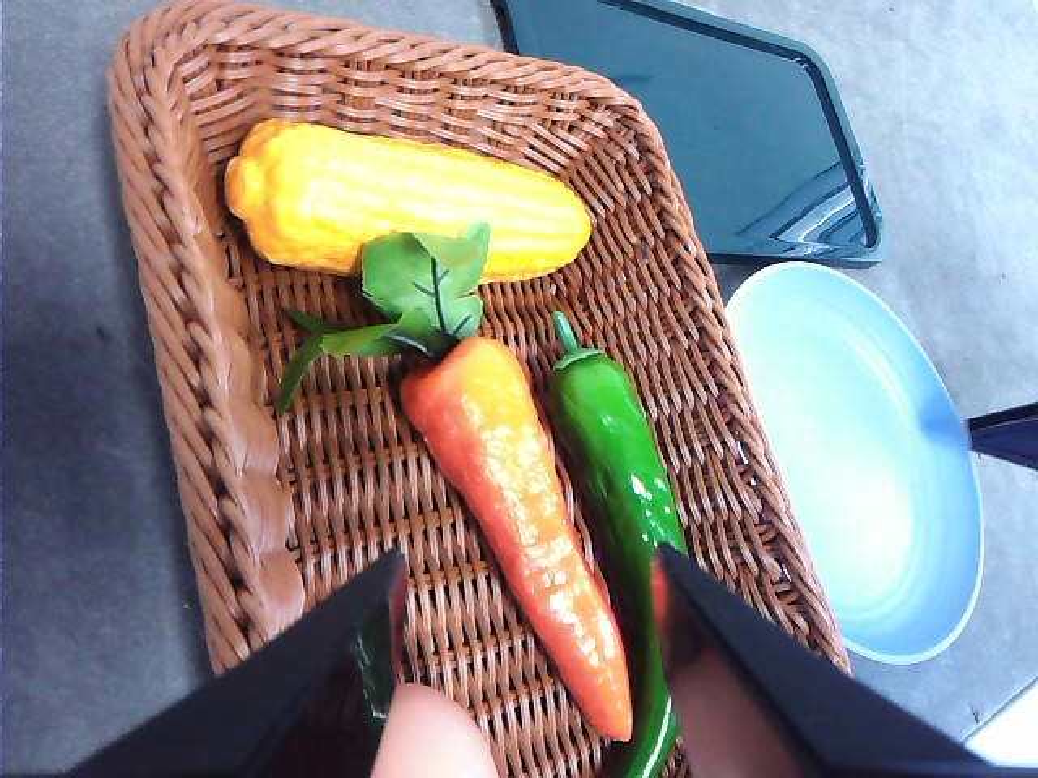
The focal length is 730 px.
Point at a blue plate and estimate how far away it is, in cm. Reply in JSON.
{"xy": [863, 425], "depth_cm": 41.2}
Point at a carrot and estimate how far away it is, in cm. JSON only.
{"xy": [471, 404], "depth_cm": 22.9}
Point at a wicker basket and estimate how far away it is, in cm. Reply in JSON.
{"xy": [297, 495], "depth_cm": 23.3}
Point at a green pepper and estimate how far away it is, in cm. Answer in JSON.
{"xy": [600, 420], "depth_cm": 26.2}
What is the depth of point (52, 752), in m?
0.186
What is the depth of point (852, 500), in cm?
38.6
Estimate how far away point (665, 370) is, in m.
0.288
